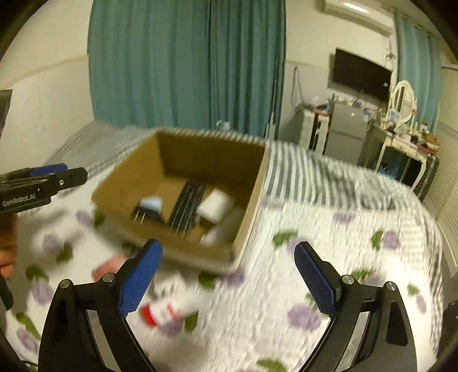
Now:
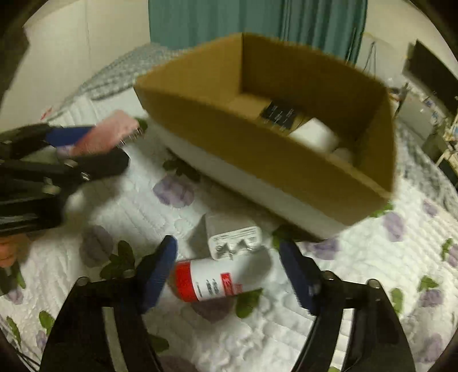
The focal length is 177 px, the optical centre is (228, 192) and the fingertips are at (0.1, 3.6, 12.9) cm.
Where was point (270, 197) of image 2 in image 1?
[184, 258]
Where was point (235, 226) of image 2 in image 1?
[167, 278]
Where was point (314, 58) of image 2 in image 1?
[209, 142]
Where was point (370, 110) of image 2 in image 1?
[255, 171]
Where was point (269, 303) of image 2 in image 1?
[204, 320]
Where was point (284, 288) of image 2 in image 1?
[210, 310]
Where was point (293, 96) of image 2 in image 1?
[201, 171]
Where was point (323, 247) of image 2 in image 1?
[234, 278]
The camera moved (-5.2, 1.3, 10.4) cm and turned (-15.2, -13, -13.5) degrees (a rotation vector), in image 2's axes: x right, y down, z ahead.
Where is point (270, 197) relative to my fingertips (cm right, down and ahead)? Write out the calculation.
Match in image 1: (184, 258)
Lens distortion: too large to triangulate
Depth ≈ 13.2 cm
Right of the camera = (x − centre x) × depth ÷ focal length = (270 − 228) × 13.2 ÷ 177 = 3.1 cm
Down from the camera = (y − centre y) × depth ÷ focal length = (197 − 192) × 13.2 ÷ 177 = 0.4 cm
Offset = (right, down, depth) − fingertips = (3.1, 0.4, 13.2) − (0.1, 3.6, 12.9) = (3.0, -3.2, 0.3) cm
Is that point where the fingertips would close? no
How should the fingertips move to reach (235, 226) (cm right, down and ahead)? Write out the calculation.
Match in image 1: (167, 278)
Lens distortion: too large to triangulate
Depth ≈ 12.8 cm
Right of the camera = (x − centre x) × depth ÷ focal length = (235 − 228) × 12.8 ÷ 177 = 0.5 cm
Down from the camera = (y − centre y) × depth ÷ focal length = (226 − 192) × 12.8 ÷ 177 = 2.5 cm
Offset = (right, down, depth) − fingertips = (0.5, 2.5, 12.8) − (0.1, 3.6, 12.9) = (0.4, -1.1, -0.1) cm
Is that point where the fingertips would close? maybe
